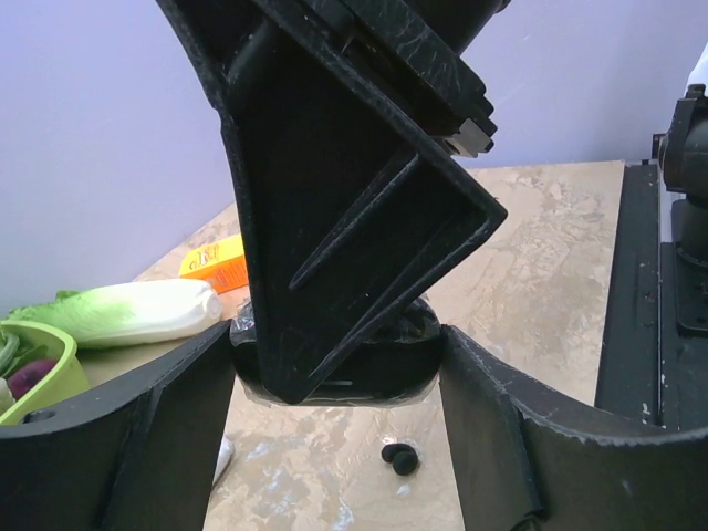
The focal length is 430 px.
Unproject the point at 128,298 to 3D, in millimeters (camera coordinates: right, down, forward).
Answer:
(-276, 35, 509)

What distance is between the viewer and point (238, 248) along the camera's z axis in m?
0.591

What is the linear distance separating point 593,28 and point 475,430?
628 millimetres

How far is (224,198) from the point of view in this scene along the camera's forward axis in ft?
2.899

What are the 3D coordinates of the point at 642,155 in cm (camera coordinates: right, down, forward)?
(40.2, -16.2, 61.0)

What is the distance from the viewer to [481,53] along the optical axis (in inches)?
24.71

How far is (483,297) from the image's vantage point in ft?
1.434

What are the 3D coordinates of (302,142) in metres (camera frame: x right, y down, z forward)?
(-0.013, -0.028, 0.096)

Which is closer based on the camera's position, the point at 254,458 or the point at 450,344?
the point at 450,344

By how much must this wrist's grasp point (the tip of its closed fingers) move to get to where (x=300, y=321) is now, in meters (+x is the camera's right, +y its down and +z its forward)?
(-0.008, -0.011, -0.034)

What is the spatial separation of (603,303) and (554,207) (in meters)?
0.187

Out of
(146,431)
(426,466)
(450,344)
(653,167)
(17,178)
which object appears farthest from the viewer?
(17,178)

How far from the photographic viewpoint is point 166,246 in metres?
0.782

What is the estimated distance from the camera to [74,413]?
75 mm

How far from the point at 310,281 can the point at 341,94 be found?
4.5 centimetres

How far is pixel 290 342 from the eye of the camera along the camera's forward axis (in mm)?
116

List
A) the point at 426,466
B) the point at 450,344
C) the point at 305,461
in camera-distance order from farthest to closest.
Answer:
the point at 305,461, the point at 426,466, the point at 450,344

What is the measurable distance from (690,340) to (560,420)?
1.095 ft

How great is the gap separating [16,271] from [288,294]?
0.666 metres

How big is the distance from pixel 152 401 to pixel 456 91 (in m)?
0.097

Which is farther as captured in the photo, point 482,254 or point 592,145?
point 592,145

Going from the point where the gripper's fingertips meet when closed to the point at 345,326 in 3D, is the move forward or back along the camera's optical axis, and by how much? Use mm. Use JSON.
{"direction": "back", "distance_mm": 33}

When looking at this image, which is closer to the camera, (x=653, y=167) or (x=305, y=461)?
(x=305, y=461)

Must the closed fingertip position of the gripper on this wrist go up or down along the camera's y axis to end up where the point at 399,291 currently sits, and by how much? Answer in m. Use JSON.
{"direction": "up", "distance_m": 0.019}

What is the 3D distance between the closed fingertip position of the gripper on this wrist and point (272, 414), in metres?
0.274

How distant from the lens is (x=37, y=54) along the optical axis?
1.961 feet

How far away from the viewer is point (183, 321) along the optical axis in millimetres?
488
